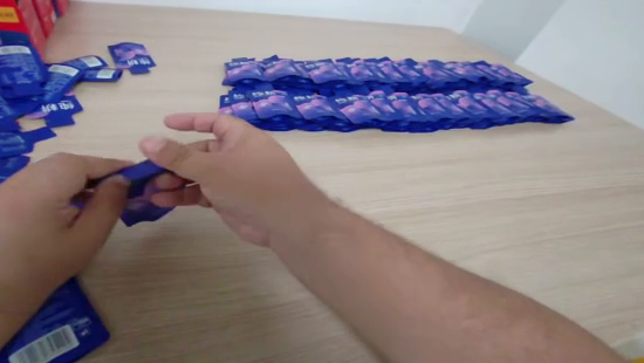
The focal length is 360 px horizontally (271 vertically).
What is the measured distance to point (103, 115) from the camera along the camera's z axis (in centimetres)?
46.3

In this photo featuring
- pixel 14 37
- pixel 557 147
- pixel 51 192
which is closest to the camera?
pixel 51 192

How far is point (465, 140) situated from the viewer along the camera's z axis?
0.58 m

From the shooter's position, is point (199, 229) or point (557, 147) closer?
point (199, 229)

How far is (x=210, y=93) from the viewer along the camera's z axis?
1.811 ft

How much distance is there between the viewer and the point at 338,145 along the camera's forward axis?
1.705ft

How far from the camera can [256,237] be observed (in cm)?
25.5

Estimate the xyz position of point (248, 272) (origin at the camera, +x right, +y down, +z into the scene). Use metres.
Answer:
(-0.068, 0.107, 0.352)

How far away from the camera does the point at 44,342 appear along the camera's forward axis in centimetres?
26.3

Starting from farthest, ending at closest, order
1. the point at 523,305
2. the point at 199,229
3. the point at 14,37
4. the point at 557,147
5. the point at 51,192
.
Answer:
the point at 557,147, the point at 14,37, the point at 199,229, the point at 523,305, the point at 51,192

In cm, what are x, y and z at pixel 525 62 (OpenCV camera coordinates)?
(61.4, -47.9, 110.1)

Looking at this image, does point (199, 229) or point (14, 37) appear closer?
point (199, 229)

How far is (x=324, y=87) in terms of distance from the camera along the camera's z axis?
60.7 cm

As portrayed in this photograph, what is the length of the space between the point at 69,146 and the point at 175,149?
269mm

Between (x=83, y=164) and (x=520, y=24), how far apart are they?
126.8cm

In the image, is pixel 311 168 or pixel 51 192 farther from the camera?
pixel 311 168

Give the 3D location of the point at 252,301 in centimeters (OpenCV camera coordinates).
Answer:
(-6.1, 13.1, 33.6)

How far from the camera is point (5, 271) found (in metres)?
0.21

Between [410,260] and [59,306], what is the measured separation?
26.0 cm

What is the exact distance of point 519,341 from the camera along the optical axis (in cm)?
23.5

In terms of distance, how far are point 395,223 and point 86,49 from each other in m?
0.64

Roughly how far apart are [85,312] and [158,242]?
8.7 cm

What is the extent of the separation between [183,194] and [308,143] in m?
0.27
